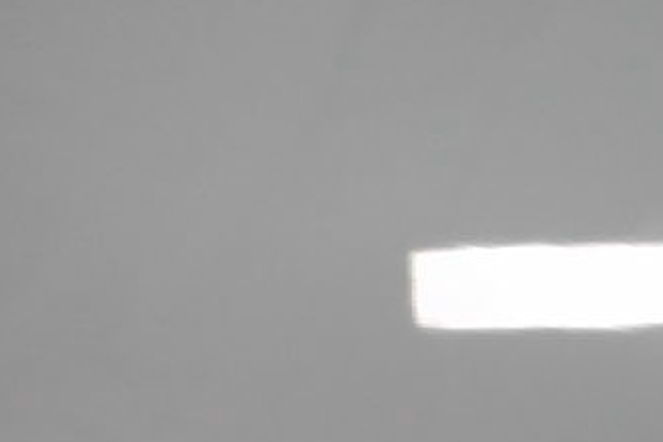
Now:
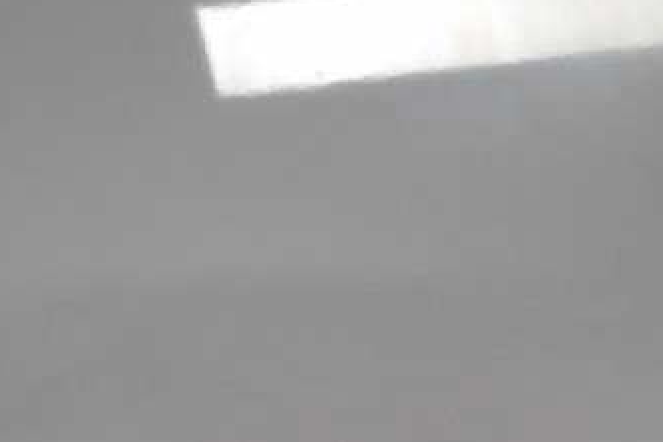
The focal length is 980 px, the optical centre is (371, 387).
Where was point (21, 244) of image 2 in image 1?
out of view
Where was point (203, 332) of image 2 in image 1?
out of view
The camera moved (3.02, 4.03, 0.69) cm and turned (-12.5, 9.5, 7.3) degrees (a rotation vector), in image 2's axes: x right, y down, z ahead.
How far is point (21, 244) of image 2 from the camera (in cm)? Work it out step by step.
In image 1: out of view, so can't triangulate
Estimated depth: about 17.0 cm
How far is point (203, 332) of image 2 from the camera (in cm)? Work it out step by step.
In image 1: out of view, so can't triangulate
Estimated depth: about 16.6 cm
